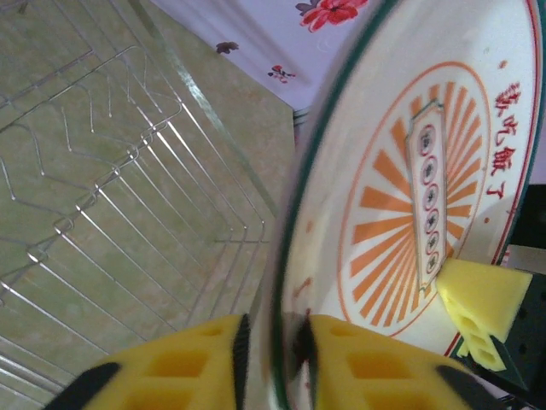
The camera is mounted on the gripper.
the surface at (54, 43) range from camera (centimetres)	36
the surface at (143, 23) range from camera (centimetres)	47
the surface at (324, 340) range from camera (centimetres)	7
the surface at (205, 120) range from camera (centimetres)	55
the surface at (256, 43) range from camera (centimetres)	60
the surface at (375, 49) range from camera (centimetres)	7
